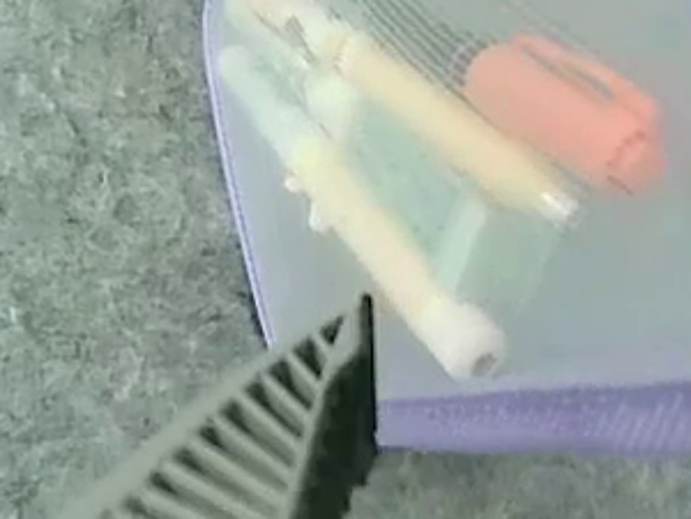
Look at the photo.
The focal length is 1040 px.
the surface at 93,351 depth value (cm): 28.1
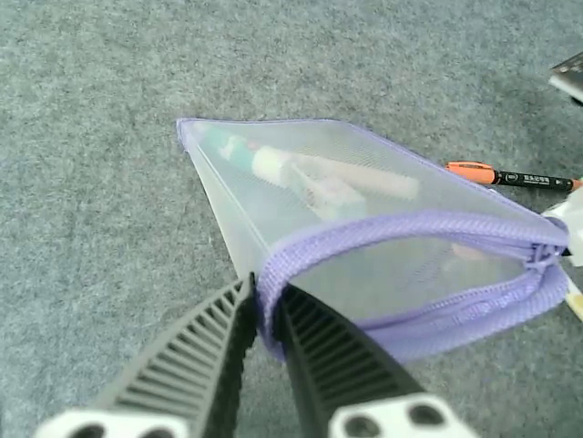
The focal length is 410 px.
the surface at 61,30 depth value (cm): 29.6
